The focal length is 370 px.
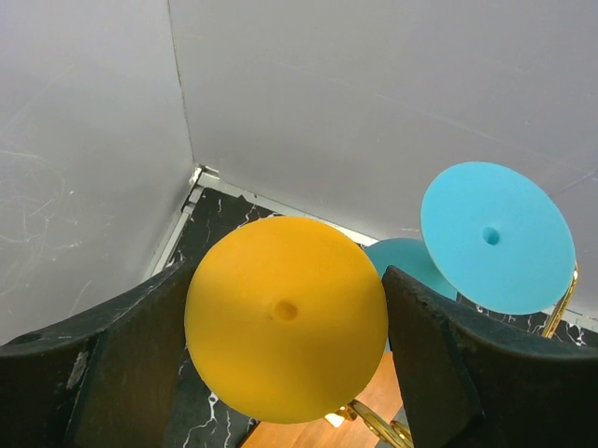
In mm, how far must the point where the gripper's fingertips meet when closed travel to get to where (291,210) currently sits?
393

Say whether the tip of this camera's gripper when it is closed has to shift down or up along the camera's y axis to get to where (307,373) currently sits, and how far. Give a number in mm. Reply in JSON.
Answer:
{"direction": "down", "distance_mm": 32}

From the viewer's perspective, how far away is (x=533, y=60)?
0.263 metres

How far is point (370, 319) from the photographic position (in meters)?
0.131

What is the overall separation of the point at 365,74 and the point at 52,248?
28.8 cm

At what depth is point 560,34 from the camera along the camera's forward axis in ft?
0.798

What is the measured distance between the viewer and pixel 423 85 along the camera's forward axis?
12.16 inches

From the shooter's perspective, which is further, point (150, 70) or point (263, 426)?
point (263, 426)

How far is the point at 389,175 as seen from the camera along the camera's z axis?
425 mm

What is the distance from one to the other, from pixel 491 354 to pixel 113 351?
0.260 ft

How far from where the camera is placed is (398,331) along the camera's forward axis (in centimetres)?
12.6

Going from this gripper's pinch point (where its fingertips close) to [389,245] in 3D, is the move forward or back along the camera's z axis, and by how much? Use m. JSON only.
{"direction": "forward", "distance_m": 0.102}

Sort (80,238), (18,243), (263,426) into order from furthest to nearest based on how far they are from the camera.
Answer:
(263,426), (80,238), (18,243)

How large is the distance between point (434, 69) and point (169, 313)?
11.00 inches

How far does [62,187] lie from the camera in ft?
0.833

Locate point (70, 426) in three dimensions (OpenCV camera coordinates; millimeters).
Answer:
(-42, 38, 68)

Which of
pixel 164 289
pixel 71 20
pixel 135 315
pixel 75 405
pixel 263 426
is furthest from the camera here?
pixel 263 426

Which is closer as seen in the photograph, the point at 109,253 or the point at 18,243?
the point at 18,243

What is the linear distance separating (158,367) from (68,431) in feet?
0.135

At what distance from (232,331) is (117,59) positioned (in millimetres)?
233

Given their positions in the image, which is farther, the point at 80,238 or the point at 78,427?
the point at 80,238

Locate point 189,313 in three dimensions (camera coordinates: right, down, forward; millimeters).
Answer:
(-37, 31, 133)

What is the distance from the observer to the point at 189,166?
0.522m

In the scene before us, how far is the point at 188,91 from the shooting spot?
39.8 cm

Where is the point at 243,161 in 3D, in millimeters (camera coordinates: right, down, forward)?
(-65, -87, 488)

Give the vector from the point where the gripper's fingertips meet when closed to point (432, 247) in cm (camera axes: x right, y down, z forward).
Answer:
(6.3, -0.9, 1.1)

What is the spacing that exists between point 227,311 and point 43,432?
0.071m
